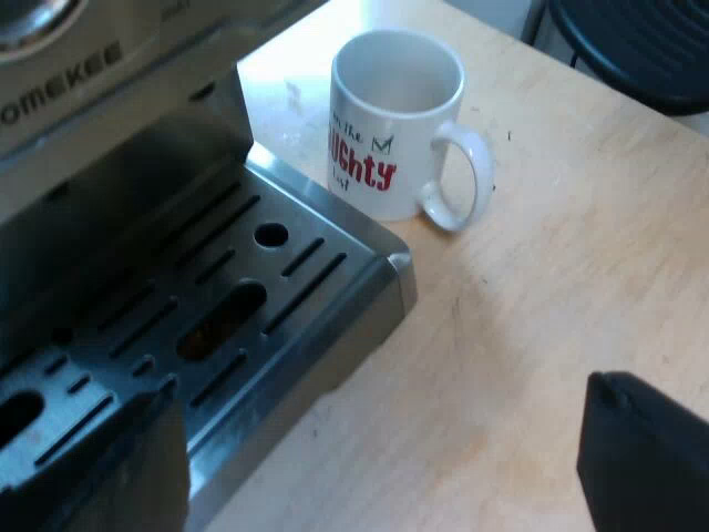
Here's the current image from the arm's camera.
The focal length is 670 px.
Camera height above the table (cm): 35
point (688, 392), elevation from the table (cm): 0
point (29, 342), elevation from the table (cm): 6
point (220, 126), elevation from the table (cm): 8
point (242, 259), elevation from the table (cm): 6
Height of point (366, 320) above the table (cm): 4
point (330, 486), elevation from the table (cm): 0
